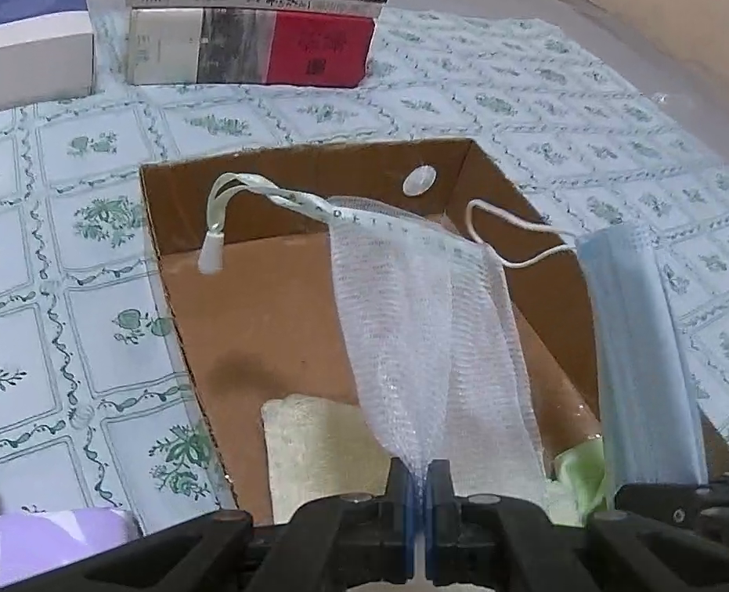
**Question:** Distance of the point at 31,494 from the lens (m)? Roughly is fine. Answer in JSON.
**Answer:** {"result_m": 0.22}

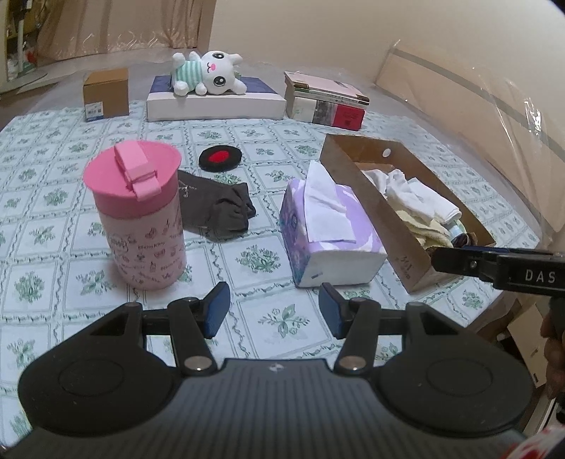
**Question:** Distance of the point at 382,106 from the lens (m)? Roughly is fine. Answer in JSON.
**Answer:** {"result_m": 1.13}

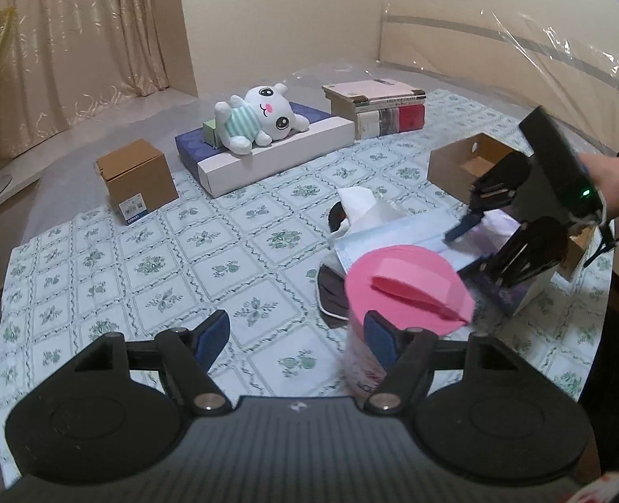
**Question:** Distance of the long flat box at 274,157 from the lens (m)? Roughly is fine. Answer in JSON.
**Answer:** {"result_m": 0.57}

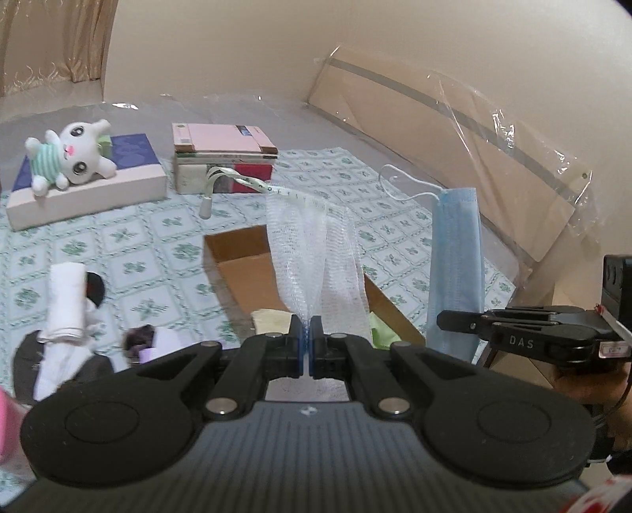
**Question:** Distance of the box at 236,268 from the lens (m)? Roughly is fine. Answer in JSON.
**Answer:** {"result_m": 0.48}

